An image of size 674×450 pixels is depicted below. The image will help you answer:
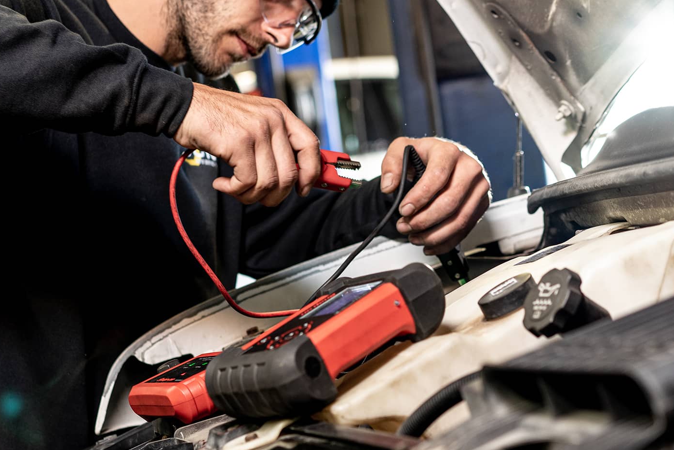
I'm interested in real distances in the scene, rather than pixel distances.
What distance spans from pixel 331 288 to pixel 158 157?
1.80ft

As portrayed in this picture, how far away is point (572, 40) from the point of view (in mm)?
1635

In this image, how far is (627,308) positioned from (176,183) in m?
0.95

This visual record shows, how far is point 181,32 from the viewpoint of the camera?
5.99 ft

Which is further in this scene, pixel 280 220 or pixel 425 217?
pixel 280 220

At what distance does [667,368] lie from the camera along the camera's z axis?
576 millimetres

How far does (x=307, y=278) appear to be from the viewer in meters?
1.52

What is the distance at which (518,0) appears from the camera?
1668 mm

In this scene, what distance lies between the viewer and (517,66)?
67.6 inches

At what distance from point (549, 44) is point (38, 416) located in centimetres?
104

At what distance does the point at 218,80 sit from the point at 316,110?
8.71 ft

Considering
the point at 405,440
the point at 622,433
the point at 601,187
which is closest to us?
the point at 622,433

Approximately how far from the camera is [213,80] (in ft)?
6.46

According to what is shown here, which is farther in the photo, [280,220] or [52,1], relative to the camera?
[280,220]

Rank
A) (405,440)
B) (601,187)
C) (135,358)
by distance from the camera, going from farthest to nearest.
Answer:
(135,358) > (601,187) > (405,440)

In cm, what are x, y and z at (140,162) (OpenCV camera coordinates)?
(-34, -11, 166)

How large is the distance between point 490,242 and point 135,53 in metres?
0.66

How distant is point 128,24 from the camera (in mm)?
1814

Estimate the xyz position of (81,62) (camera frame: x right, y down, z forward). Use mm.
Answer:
(-315, -201, 1196)

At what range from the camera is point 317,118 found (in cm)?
462

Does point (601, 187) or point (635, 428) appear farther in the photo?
point (601, 187)

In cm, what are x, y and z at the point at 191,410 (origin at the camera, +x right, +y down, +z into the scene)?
(-17, 21, 112)

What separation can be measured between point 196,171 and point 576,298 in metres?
1.10
